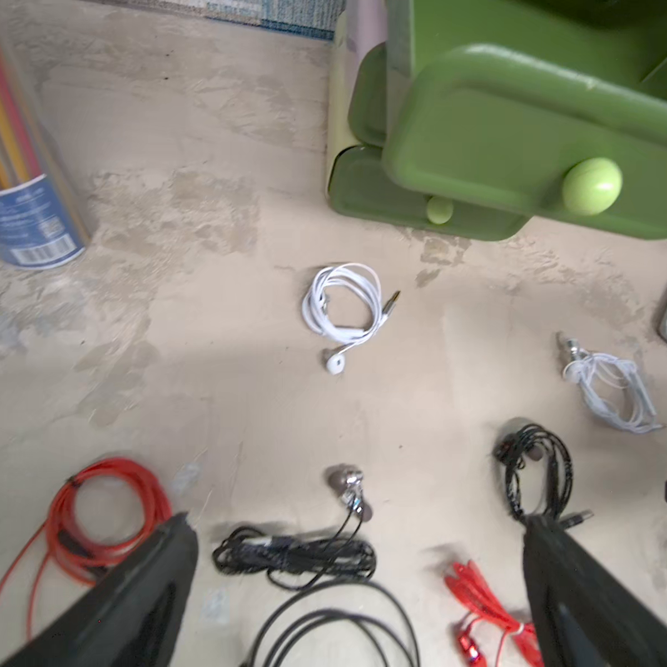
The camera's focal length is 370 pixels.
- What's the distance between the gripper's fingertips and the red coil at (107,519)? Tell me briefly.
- I'd put it at 19.4 cm.
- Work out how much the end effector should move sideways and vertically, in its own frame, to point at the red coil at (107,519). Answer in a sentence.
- The gripper should go 14.6 cm to the left and 10.0 cm down.
